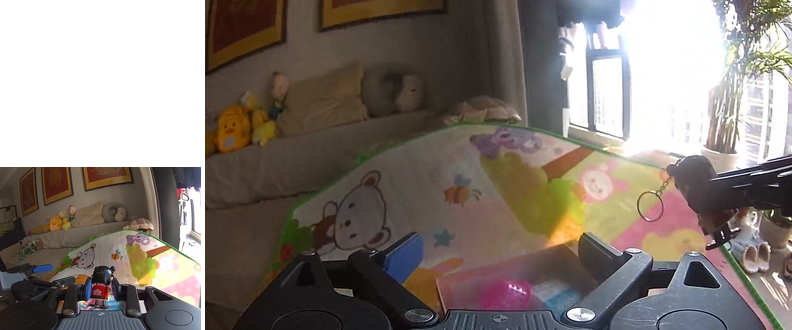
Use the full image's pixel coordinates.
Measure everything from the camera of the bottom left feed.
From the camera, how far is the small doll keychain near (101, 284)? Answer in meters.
roughly 0.125 meters
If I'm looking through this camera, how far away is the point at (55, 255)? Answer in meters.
roughly 1.336 meters
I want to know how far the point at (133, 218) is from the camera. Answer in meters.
roughly 1.376 meters
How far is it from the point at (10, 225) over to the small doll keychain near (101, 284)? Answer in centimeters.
roughly 300.8 centimeters
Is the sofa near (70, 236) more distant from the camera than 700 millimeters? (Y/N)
Y
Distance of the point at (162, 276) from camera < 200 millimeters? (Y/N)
N
